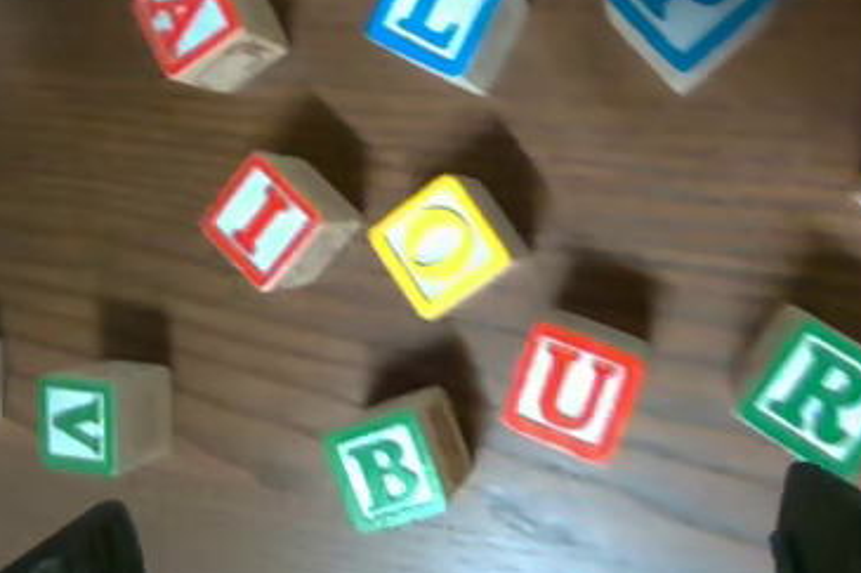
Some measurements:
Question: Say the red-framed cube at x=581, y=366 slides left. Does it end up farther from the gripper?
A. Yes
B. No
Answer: B

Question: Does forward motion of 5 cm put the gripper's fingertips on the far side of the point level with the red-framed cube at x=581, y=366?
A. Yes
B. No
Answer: B

